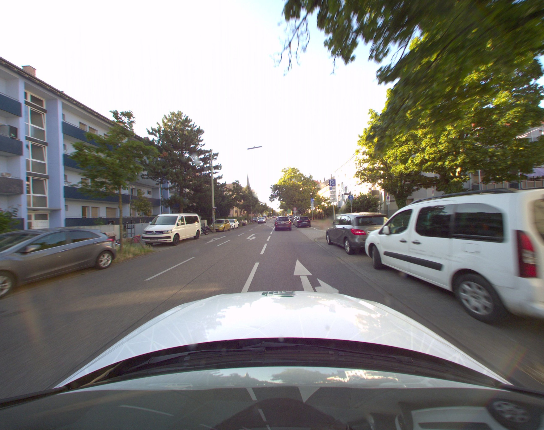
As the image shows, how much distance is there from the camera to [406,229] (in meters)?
4.27

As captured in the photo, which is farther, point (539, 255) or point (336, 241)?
point (336, 241)

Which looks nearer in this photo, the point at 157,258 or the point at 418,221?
the point at 418,221

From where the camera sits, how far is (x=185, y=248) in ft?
37.5

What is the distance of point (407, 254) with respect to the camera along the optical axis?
13.9ft

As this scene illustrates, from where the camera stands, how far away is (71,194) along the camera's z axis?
1795 centimetres

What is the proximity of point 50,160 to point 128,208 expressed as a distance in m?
8.67

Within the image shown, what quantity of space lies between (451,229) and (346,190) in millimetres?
43334

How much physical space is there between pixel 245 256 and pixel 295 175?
43.9 meters

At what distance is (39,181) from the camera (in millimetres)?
17231

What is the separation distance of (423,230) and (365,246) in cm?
257

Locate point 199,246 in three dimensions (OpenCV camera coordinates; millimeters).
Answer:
(-4358, 1869, 11656)

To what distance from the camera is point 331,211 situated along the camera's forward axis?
157 ft

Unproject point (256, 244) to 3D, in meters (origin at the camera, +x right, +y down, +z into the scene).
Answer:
(-1.02, 1.64, 10.91)

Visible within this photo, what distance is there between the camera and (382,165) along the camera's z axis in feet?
73.1

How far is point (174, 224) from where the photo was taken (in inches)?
501

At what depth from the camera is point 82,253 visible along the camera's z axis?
20.8ft

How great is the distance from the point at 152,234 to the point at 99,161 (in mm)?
5653

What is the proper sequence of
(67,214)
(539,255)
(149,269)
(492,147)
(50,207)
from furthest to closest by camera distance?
(67,214) > (50,207) > (492,147) > (149,269) > (539,255)

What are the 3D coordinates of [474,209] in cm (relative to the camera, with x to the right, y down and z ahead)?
(283, -6, 290)

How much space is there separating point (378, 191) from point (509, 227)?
2797 cm

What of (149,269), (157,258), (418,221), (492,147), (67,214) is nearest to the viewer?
(418,221)

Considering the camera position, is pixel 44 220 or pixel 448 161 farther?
pixel 44 220
